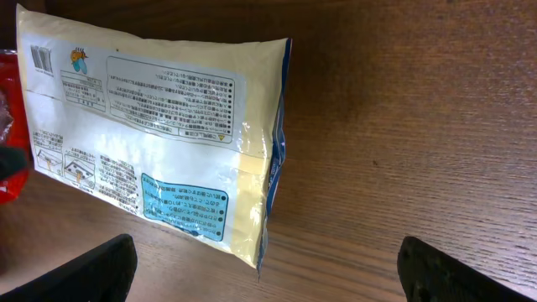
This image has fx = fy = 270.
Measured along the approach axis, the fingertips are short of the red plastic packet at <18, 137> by fifteen centimetres.
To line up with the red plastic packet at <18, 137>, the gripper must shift left.
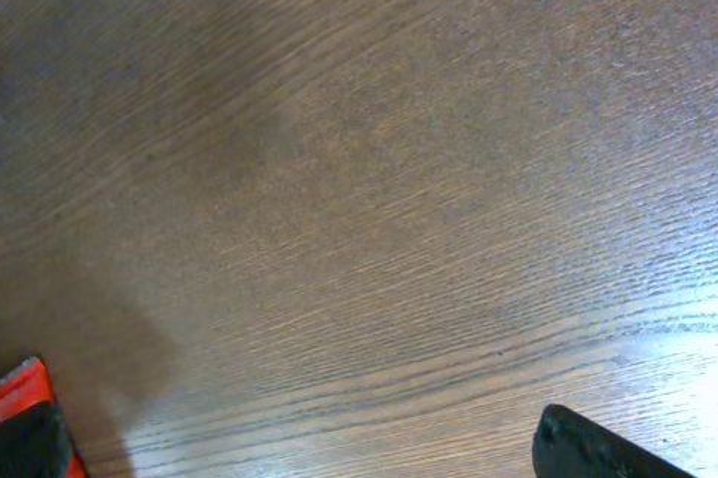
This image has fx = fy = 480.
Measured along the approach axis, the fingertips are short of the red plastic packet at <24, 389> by eighteen centimetres.
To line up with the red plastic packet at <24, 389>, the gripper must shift left.
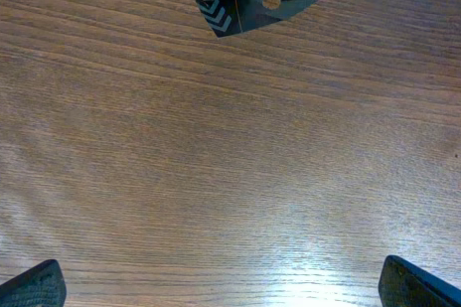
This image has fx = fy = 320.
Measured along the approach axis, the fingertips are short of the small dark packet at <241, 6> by twelve centimetres.
